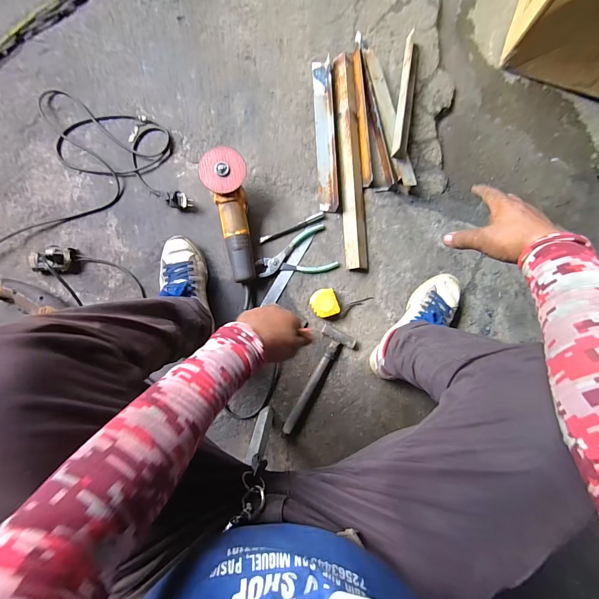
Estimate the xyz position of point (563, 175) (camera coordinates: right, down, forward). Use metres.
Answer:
(0.725, -0.341, 0.861)

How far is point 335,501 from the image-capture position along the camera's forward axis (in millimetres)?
359

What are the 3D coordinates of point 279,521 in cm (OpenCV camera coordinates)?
(-2.2, 24.0, 33.9)

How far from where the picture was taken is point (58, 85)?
2.539 ft

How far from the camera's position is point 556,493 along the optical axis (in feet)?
0.868

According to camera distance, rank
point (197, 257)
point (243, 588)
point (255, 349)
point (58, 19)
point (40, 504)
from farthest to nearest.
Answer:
point (58, 19) > point (197, 257) > point (255, 349) > point (243, 588) > point (40, 504)

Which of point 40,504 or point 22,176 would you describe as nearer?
point 40,504

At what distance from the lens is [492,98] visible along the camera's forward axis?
88.4 centimetres

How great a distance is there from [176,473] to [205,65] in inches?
37.16

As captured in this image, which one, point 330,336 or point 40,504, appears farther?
point 330,336

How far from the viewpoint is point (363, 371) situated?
743 mm

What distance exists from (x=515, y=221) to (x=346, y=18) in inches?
33.34

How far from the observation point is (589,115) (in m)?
0.887

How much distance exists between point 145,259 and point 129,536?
0.638 m

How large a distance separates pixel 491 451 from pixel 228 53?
1011 millimetres

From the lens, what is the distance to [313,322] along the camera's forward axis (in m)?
0.753

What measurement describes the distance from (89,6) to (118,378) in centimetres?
102.9

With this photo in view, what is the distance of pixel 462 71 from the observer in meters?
0.889

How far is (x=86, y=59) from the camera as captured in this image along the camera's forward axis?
78.8 centimetres

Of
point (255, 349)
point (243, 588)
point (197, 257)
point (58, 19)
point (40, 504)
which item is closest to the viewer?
point (40, 504)

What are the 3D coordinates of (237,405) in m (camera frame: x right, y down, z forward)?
(-0.142, 0.242, 0.720)

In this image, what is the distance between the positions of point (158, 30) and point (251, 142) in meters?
0.391
